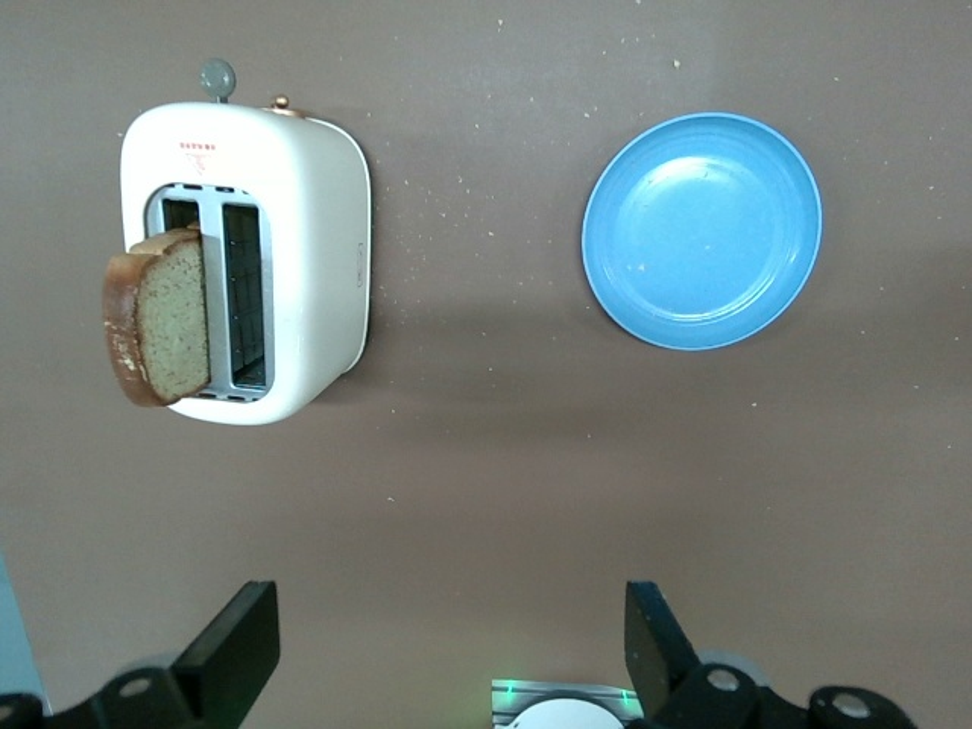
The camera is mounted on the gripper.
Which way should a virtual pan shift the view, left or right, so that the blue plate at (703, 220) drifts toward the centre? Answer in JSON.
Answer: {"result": "right"}
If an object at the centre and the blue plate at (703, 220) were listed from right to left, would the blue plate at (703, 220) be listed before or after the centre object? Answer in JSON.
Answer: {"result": "before"}
